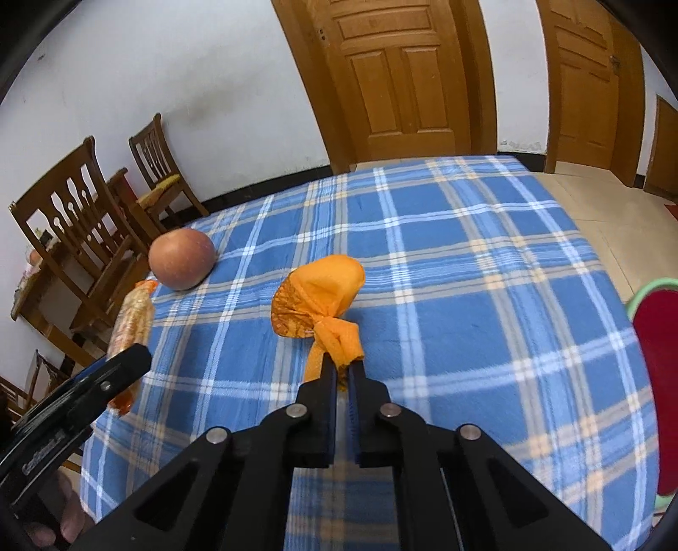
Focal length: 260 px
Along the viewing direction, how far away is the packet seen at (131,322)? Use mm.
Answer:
The packet seen at (131,322) is at a depth of 126 mm.
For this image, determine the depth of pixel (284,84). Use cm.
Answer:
Along the camera's viewing axis, pixel (284,84) is 101.2 cm out.
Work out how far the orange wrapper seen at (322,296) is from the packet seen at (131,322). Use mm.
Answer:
Between the orange wrapper seen at (322,296) and the packet seen at (131,322), the distance is 125 mm.
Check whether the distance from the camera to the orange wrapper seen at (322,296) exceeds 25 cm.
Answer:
No
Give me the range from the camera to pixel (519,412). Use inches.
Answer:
The distance between the lens and pixel (519,412) is 4.2 in.
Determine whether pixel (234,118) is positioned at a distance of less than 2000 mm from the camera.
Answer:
Yes
